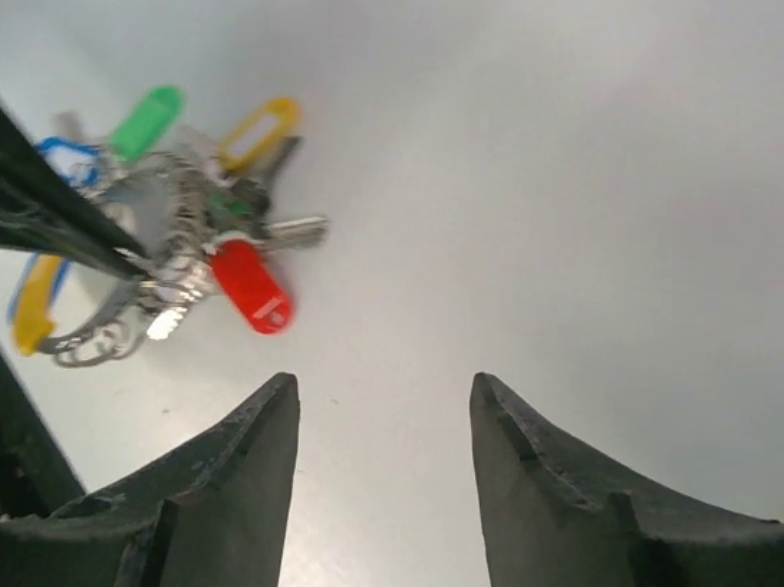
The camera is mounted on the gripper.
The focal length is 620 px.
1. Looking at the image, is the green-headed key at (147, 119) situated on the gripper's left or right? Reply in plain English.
Left, as far as I can tell.
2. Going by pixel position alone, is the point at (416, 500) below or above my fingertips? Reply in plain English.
In the image, the point at (416, 500) is below the fingertips.
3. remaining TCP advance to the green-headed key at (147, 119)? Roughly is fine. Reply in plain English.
The green-headed key at (147, 119): 21 centimeters.
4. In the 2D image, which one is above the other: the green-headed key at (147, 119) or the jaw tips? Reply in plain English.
In the 2D image, the green-headed key at (147, 119) is above the jaw tips.
